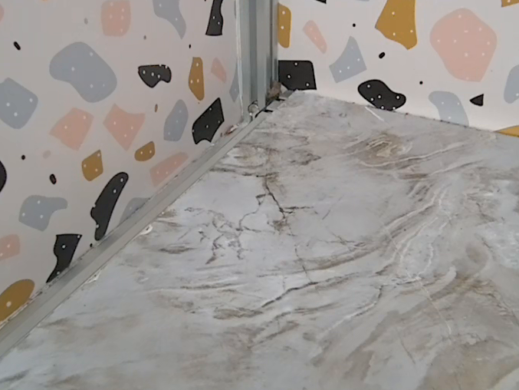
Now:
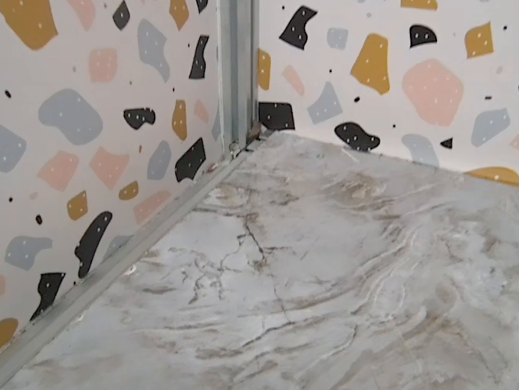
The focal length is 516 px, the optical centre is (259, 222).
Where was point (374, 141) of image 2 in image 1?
[399, 99]
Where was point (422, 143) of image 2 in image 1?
[451, 100]
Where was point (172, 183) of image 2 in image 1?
[190, 144]
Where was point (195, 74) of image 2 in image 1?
[212, 31]
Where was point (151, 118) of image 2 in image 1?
[167, 76]
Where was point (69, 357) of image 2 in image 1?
[84, 316]
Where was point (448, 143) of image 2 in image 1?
[478, 100]
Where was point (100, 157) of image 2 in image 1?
[115, 116]
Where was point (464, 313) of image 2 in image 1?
[496, 273]
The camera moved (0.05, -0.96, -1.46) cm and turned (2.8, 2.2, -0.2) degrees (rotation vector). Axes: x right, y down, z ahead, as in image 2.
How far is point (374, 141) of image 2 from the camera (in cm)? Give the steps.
Same point in image 1: (399, 99)
Lens distortion: small, but non-square pixels can throw off triangulation
Depth by eye ~ 55.2 cm
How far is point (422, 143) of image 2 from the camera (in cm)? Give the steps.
Same point in image 1: (451, 100)
Lens distortion: small, but non-square pixels can throw off triangulation
Depth by eye ~ 53.0 cm
